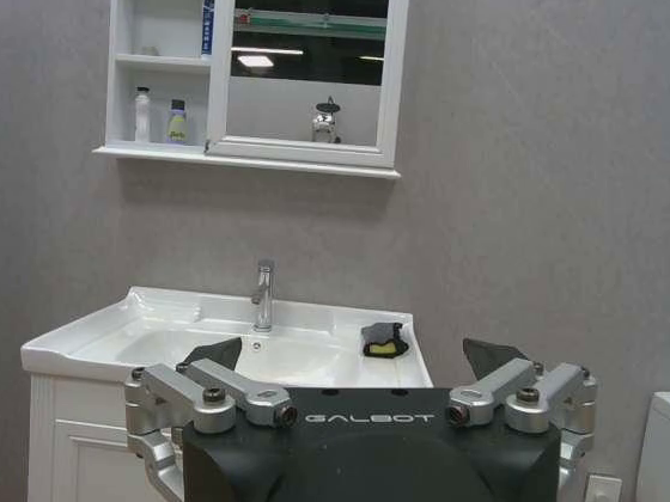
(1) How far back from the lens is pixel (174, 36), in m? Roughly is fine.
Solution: 1.23 m
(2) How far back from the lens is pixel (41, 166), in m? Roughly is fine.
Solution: 1.32 m
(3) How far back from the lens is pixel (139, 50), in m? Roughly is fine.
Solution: 1.24 m
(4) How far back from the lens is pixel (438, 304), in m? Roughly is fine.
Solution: 1.30 m
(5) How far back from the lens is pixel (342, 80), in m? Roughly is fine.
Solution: 1.16 m
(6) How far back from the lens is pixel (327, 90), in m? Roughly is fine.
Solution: 1.16 m
